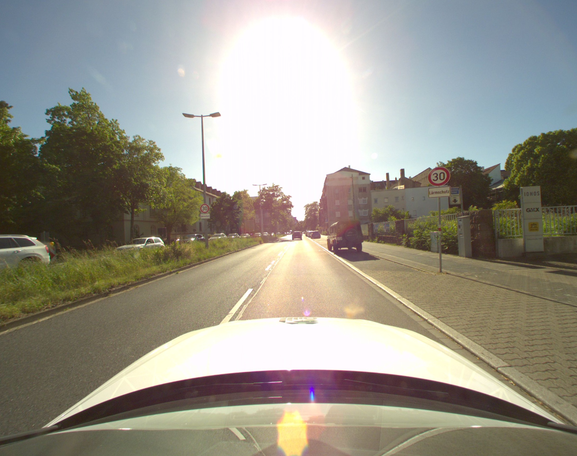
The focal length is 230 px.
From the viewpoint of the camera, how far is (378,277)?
278 inches

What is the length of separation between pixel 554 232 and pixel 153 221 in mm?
51348

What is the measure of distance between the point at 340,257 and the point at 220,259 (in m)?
6.83

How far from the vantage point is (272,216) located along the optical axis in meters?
50.6

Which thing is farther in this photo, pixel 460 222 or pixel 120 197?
pixel 120 197

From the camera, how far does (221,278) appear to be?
774 cm

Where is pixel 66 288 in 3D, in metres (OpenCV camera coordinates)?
(-5.09, 1.38, 5.46)

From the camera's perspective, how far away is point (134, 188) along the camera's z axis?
26.0 m

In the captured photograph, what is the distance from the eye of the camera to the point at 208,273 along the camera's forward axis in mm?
8961

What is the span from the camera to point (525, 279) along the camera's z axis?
5410mm

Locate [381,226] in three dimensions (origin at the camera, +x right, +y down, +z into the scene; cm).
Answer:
(853, -14, 2077)

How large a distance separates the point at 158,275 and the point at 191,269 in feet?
6.02

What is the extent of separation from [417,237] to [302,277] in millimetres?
9450

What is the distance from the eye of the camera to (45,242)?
11111 mm

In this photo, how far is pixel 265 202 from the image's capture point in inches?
1836

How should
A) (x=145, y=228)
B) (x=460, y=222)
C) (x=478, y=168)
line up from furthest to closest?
(x=478, y=168), (x=145, y=228), (x=460, y=222)

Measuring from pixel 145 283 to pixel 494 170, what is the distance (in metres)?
99.9

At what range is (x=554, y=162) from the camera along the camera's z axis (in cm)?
4069

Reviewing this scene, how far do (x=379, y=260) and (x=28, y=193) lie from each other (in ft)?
90.7

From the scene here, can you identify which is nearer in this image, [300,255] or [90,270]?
[90,270]

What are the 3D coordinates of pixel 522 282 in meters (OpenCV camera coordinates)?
(5.44, 1.25, 5.18)

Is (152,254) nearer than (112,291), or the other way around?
(112,291)

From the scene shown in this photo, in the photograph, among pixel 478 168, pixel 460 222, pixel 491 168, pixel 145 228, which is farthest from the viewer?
pixel 491 168
